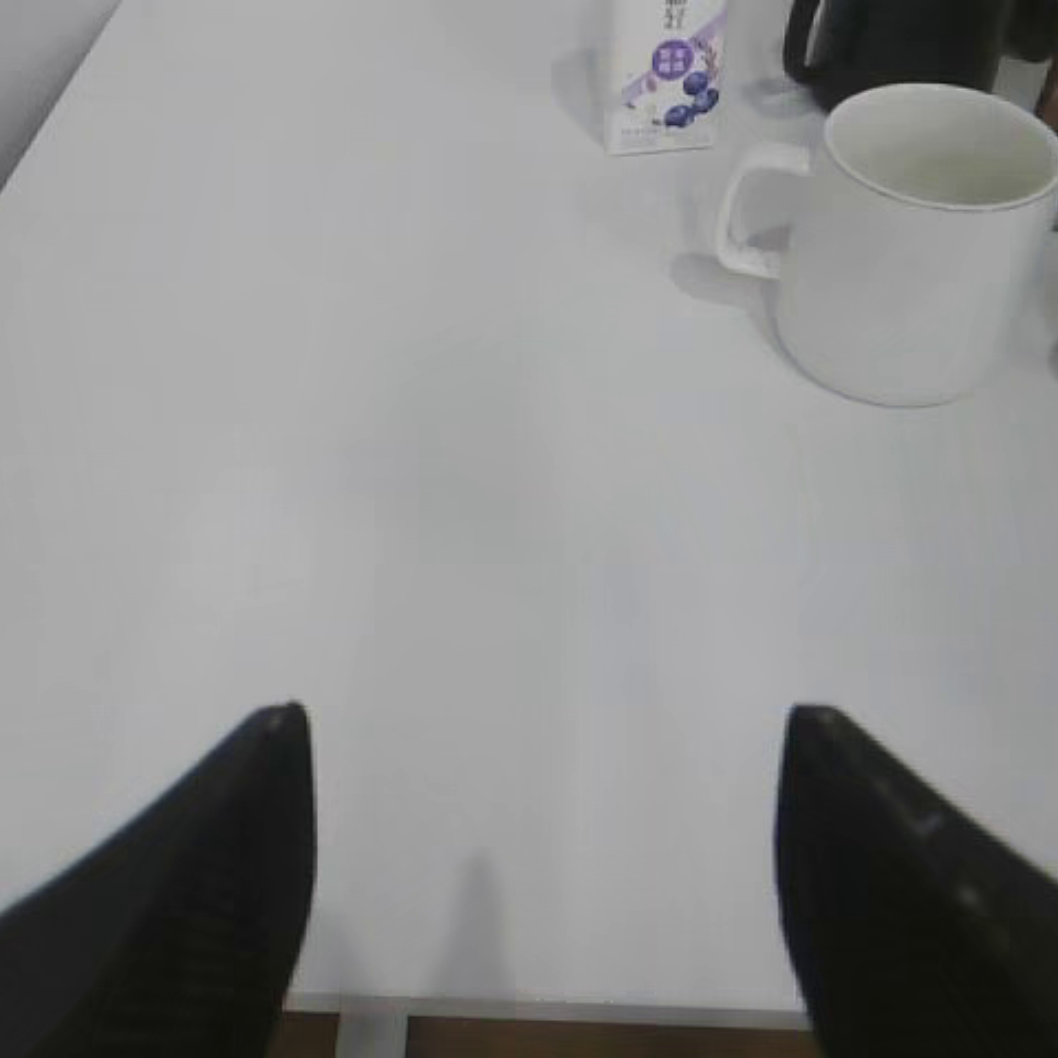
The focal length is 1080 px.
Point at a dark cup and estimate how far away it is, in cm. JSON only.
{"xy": [871, 42], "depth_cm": 51.4}
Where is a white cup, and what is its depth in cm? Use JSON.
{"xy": [915, 175], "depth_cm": 41.7}
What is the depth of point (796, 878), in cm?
11.0
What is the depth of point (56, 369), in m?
0.43
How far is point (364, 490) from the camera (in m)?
0.39
